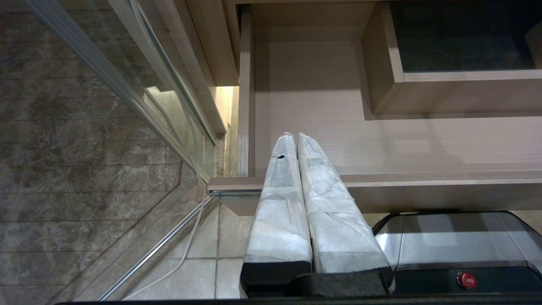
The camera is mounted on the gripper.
> Is the drawer @ (x=423, y=178) nearer to the camera than pixel (x=197, y=12), or the other way round?
the drawer @ (x=423, y=178)
> What's the depth to pixel (x=468, y=231)? No need to be exact. Spell it out.
forty-seven centimetres
> From where this photo was taken, how far away is pixel (x=412, y=222)? No need to be exact. Spell it out.
forty-eight centimetres
